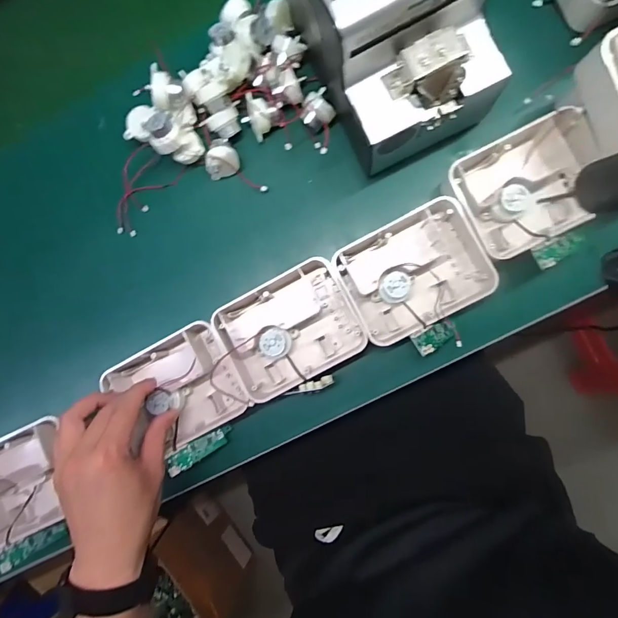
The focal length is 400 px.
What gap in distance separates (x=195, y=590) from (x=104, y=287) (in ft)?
2.45

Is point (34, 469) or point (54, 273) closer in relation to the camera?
point (34, 469)

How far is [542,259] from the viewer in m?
0.36

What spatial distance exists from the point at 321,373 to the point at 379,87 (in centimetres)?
25.2

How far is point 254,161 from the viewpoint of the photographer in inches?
16.84

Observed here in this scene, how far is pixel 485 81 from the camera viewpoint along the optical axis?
0.33 metres

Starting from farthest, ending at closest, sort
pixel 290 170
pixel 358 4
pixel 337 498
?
pixel 337 498 > pixel 290 170 > pixel 358 4

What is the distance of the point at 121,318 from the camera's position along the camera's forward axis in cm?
113.3

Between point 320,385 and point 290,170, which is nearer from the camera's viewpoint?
point 320,385

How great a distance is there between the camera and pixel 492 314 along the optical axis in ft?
1.30

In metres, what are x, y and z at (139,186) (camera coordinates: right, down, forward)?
(-0.178, -0.129, 0.425)

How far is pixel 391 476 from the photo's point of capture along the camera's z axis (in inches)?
24.76

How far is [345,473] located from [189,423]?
30.2 cm

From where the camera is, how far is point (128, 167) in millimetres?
415

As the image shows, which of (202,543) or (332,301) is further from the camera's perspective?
(202,543)

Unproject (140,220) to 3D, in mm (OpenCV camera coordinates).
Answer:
(-187, -98, 450)

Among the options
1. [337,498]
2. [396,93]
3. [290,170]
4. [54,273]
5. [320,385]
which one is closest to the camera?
[396,93]

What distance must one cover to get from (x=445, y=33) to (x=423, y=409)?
0.51m

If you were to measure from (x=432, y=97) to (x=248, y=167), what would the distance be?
19.4cm

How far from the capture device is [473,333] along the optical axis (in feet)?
1.31

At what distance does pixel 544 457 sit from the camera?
45.9cm

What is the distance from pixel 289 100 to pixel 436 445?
1.731 ft

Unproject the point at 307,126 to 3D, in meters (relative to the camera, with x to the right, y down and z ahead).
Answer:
(-0.001, -0.185, 0.411)
